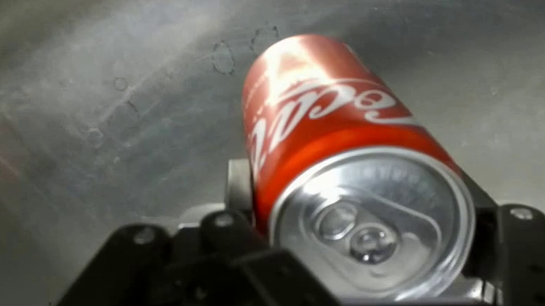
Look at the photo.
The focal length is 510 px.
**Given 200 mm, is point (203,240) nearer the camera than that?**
yep

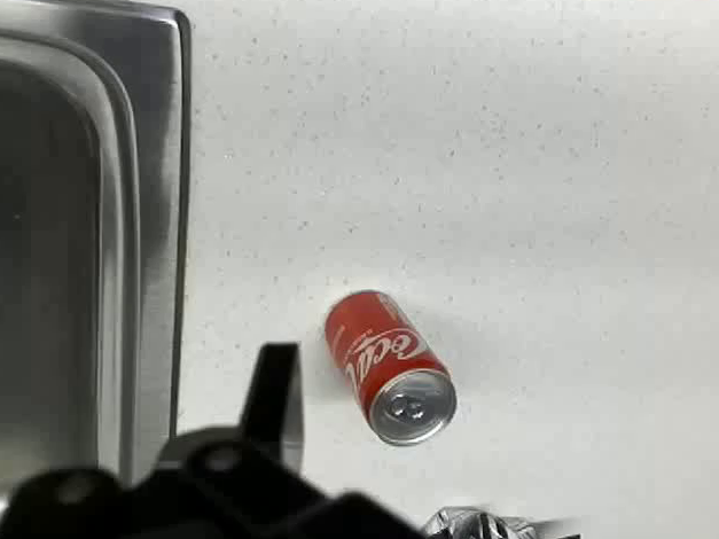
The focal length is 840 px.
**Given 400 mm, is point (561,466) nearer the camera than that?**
nope

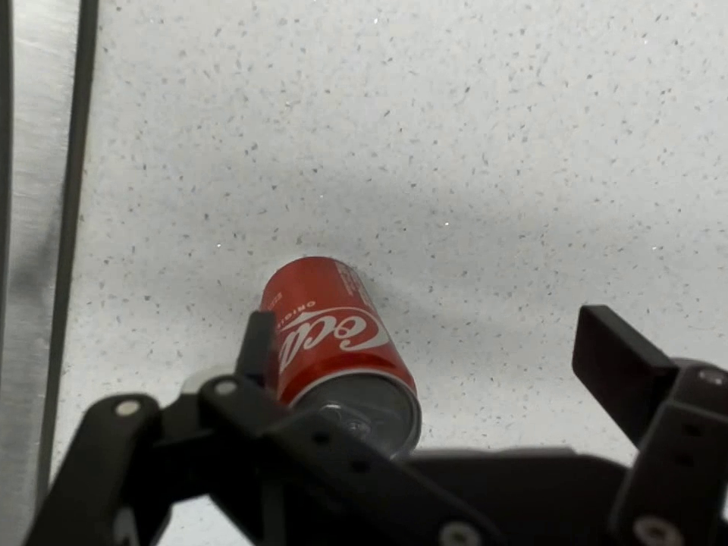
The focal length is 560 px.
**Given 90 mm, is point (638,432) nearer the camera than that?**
nope

